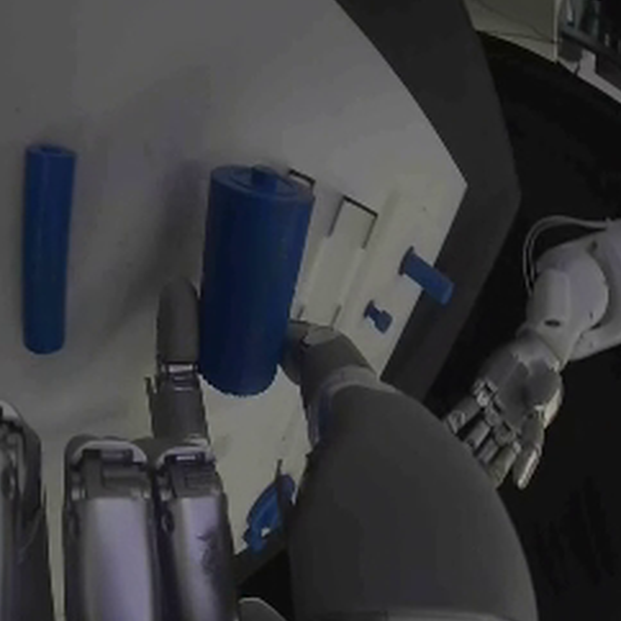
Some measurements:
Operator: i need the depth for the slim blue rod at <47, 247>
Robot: 7.8 centimetres.
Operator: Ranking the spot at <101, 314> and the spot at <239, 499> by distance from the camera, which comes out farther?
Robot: The spot at <239, 499>.
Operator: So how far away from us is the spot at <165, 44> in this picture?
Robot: 9.7 centimetres.
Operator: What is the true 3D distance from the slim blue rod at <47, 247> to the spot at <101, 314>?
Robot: 4.3 centimetres.
